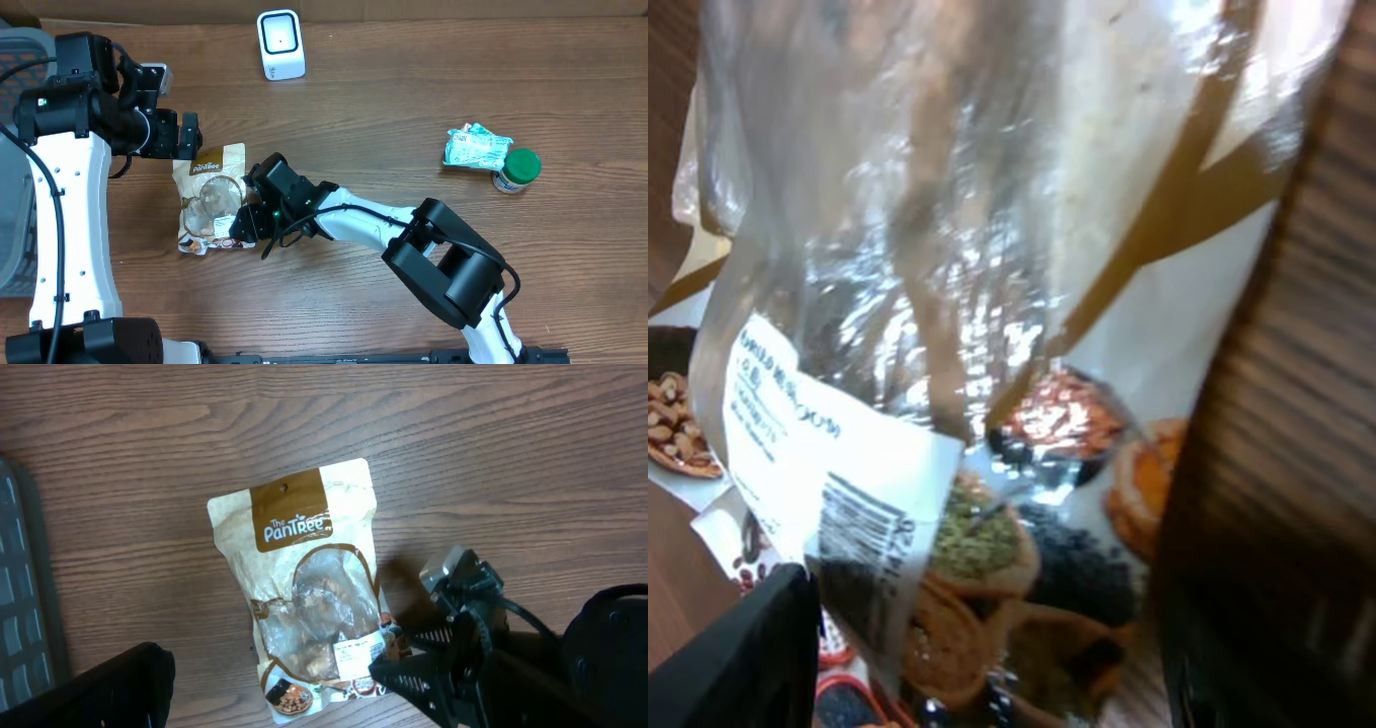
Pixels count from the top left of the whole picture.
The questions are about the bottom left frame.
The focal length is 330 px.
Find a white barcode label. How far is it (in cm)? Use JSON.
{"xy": [354, 655], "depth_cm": 30.1}
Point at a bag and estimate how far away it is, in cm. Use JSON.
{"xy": [303, 586], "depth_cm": 30.0}
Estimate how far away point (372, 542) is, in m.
0.319
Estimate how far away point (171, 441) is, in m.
0.307
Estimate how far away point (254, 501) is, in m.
0.306
